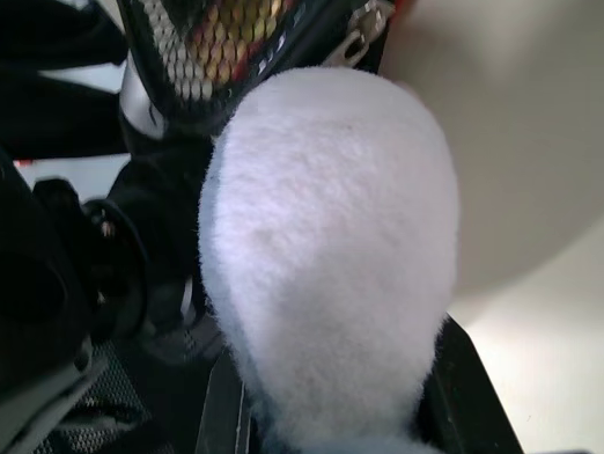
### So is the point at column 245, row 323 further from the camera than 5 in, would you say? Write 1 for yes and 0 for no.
0

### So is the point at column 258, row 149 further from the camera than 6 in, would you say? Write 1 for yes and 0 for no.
0

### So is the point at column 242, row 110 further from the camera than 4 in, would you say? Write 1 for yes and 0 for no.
0

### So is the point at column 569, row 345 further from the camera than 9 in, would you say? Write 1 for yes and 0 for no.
0

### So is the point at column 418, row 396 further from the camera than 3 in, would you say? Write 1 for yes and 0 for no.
0

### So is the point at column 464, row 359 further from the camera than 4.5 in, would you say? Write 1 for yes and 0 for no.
0

